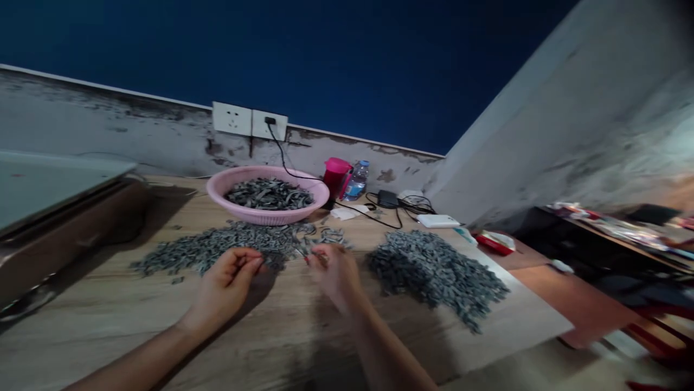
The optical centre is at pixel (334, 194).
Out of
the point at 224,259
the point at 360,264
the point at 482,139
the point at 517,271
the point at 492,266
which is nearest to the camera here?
the point at 224,259

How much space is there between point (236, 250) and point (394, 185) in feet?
2.207

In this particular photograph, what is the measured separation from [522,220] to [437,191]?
161.2 centimetres

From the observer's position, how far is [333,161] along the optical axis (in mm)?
513

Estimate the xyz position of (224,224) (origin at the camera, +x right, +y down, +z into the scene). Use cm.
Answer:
(-25.6, 9.2, 39.7)

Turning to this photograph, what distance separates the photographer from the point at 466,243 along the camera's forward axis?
1.849ft

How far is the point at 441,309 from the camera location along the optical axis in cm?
32.4

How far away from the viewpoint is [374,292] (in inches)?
12.85

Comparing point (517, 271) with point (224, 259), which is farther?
point (517, 271)

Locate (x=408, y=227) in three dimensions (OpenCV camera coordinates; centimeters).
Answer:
(24.5, 14.5, 56.5)

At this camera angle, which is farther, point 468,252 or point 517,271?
point 517,271

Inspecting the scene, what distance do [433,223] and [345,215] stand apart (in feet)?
1.025

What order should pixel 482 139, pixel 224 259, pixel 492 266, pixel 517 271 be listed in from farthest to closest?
pixel 517 271 > pixel 482 139 > pixel 492 266 > pixel 224 259

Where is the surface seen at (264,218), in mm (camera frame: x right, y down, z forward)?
(-166, 77, 406)

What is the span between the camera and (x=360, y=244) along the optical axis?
17.11 inches

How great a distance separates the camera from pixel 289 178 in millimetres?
568

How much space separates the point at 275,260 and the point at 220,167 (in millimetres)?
430

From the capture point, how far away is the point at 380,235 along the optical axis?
1.597 ft

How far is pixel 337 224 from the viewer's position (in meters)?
0.490

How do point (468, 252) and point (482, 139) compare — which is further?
point (482, 139)

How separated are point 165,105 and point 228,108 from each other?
13.2cm

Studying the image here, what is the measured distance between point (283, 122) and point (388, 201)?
0.494 meters

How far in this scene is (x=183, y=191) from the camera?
0.456m
